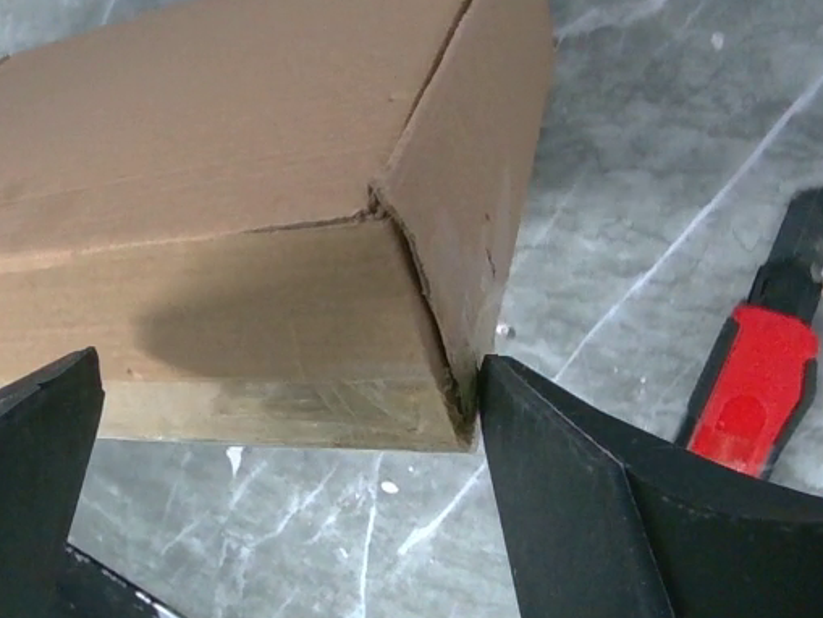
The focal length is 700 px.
> Would taping a card over the left half of the image leave the box @ [211, 193] mostly uncovered?
no
> To fix the centring error on the box @ [211, 193], should the camera be rotated left or right?
left
